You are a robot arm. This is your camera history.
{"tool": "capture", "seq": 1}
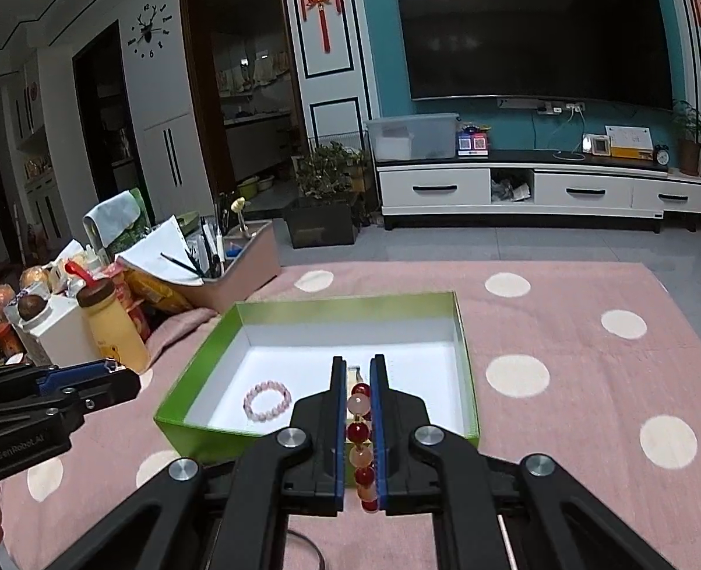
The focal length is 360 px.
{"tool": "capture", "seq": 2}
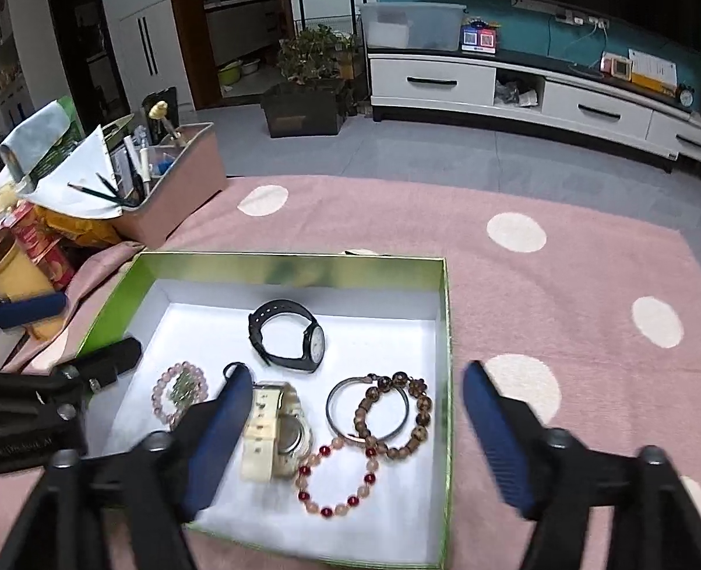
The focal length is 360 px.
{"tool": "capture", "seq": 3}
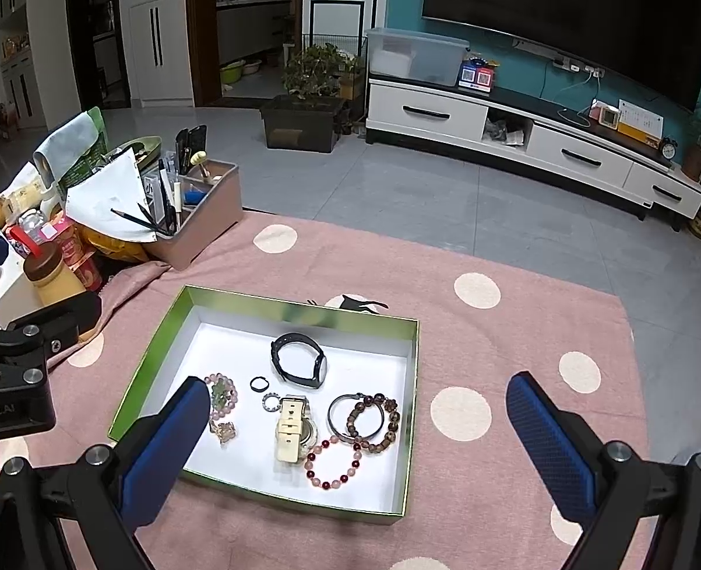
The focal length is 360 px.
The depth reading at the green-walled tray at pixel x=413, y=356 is 0.37 m.
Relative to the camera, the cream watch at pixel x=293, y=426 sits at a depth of 0.30 m.
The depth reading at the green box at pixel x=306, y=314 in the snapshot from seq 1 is 0.43 m.
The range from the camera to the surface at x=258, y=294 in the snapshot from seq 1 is 0.61 m.
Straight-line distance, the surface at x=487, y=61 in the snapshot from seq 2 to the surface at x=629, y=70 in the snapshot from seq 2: 0.85 m.
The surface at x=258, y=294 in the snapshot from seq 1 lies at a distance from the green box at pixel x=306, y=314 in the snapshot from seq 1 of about 0.21 m.
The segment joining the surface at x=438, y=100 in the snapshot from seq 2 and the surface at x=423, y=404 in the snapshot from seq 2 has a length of 1.63 m.
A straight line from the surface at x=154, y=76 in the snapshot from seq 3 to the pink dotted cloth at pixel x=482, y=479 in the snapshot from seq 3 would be 3.15 m long.
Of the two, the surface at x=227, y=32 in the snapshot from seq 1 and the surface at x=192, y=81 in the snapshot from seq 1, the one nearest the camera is the surface at x=192, y=81 in the snapshot from seq 1.
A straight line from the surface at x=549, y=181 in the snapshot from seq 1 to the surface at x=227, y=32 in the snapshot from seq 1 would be 3.92 m long.
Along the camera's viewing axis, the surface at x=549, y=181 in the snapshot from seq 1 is 1.59 m out.
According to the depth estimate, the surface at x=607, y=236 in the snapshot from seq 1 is 1.55 m from the camera.
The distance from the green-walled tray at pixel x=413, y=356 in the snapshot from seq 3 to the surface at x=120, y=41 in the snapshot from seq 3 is 3.34 m.
